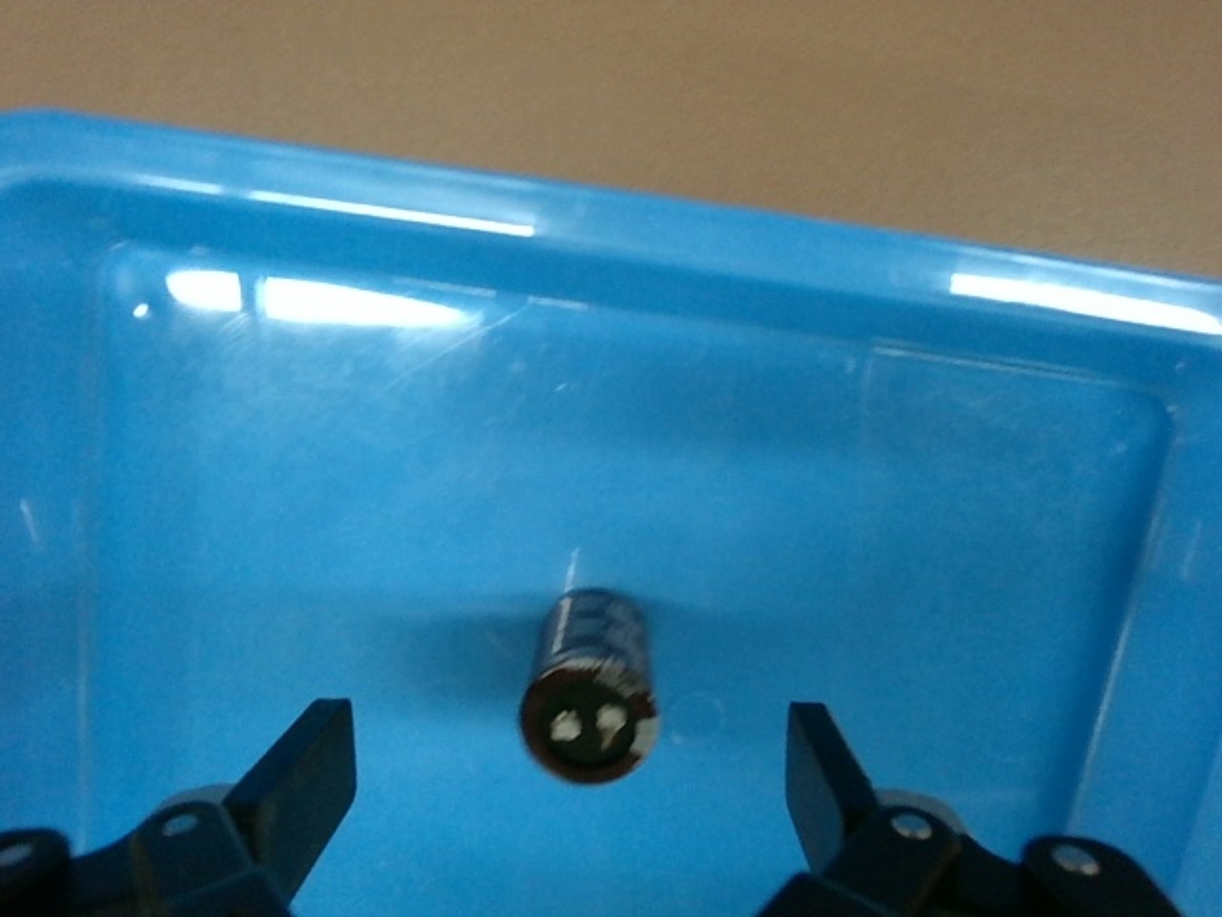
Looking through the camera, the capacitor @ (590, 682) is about 15.9 centimetres away.
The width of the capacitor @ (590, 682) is 2.7 centimetres.
